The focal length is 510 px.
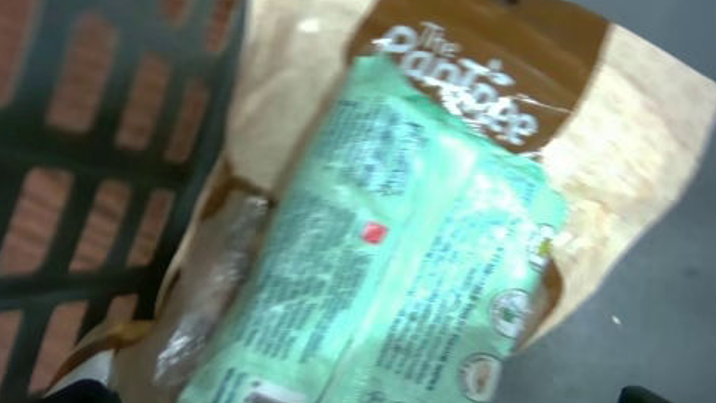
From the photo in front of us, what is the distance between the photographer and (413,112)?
12.9cm

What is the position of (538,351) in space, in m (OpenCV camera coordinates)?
(0.062, 0.051, 0.169)

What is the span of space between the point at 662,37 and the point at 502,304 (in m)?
0.113

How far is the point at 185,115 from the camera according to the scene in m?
0.159

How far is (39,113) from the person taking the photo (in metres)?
0.109

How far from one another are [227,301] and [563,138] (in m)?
0.110

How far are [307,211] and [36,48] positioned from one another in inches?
2.62

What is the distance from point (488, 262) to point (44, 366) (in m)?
0.125

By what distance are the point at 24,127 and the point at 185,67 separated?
0.055 meters

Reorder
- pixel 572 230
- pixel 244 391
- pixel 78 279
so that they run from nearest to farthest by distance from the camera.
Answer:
pixel 244 391 < pixel 78 279 < pixel 572 230

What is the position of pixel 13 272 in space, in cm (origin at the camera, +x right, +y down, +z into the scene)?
(-8.0, 1.6, 11.5)

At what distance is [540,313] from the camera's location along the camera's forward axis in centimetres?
15.6

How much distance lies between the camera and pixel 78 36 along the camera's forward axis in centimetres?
11.2

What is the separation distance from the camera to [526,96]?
154mm

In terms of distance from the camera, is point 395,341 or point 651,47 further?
point 651,47

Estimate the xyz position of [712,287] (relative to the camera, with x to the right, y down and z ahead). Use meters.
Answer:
(0.119, 0.029, 0.166)

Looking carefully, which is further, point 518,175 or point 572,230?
point 572,230

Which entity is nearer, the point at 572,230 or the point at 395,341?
the point at 395,341

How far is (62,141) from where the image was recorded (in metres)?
0.117

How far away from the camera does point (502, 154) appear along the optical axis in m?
0.134

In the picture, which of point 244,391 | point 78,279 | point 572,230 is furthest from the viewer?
point 572,230

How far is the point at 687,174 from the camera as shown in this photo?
0.163 m

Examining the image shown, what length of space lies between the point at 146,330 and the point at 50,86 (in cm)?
7.6
